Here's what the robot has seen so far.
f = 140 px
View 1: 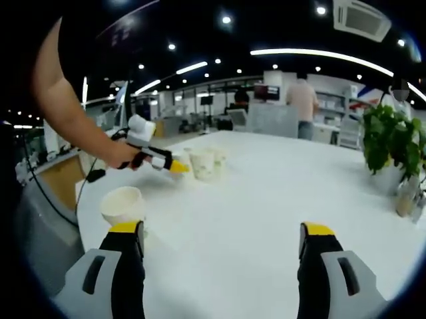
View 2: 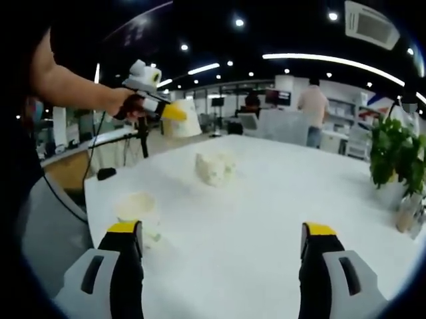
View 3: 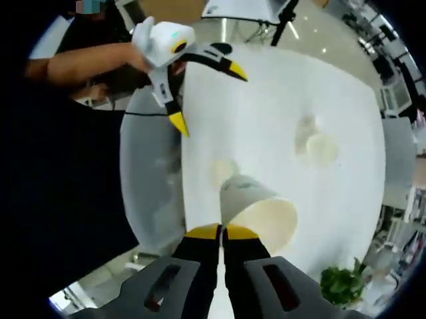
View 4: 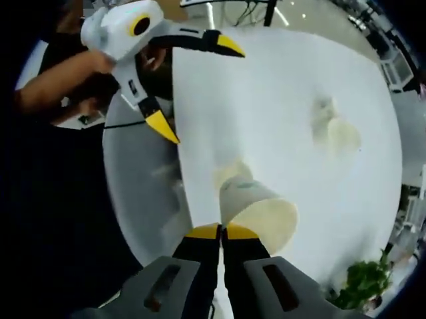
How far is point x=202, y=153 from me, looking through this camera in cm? 34.6 cm.
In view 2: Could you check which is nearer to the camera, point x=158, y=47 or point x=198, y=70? Point x=158, y=47.
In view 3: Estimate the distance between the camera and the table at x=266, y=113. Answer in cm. 42.0 cm.
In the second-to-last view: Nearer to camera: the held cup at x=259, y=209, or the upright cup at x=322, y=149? The held cup.
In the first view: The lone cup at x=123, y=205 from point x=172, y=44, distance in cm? 342.9 cm.
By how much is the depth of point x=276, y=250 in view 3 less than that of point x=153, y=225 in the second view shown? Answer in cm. 7.0 cm.
